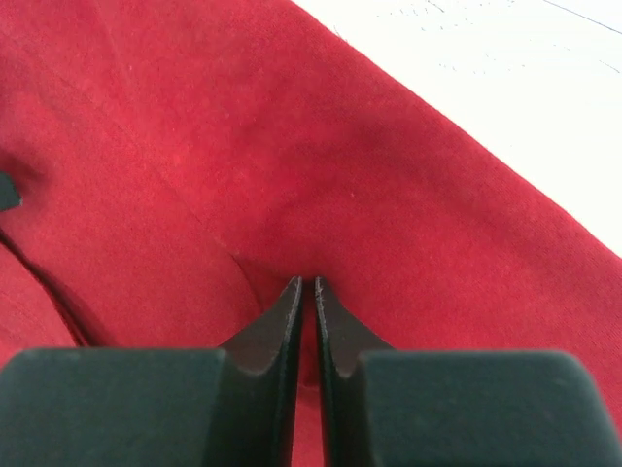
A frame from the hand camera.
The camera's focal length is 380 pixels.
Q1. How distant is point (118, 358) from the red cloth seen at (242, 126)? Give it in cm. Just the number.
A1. 12.2

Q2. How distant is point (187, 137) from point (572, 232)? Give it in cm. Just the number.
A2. 14.3

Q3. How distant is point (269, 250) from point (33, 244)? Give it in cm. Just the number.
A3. 10.8

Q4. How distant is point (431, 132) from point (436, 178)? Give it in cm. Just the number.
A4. 1.6

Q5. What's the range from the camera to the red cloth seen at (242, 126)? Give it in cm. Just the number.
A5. 14.4

